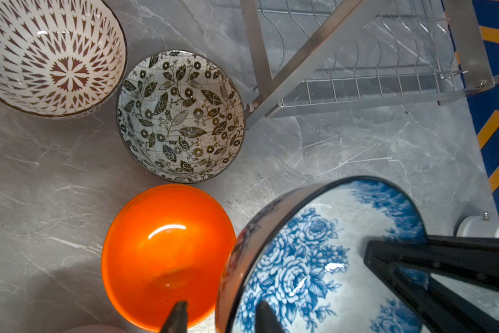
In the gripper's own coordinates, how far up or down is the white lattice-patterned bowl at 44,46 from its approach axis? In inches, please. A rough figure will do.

3 inches up.

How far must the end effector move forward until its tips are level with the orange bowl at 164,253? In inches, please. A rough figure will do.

5 inches.

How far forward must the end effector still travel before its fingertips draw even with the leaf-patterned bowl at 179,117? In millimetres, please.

203 millimetres.

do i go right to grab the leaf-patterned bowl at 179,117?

No.

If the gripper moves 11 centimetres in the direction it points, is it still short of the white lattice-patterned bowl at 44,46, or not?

Yes.

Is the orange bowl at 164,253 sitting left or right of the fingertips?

Left.

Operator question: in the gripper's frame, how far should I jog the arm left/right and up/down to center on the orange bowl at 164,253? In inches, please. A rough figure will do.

2 inches left, 3 inches down.

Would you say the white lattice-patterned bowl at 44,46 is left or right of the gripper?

Left.

